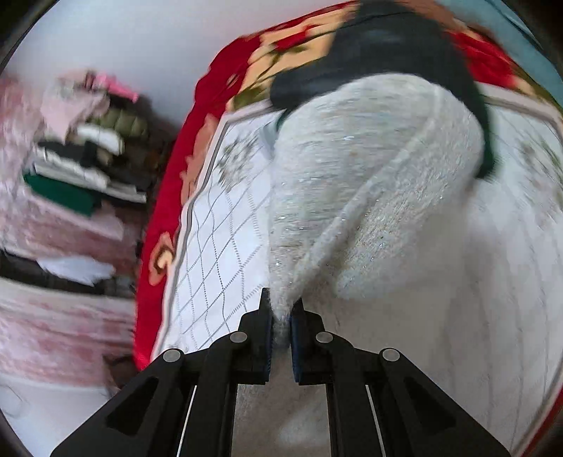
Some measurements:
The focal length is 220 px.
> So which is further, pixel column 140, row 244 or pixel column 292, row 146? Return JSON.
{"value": "pixel column 140, row 244"}
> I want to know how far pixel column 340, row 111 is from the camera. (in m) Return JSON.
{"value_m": 0.116}
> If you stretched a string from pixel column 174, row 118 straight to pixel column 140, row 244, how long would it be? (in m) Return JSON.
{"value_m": 1.001}
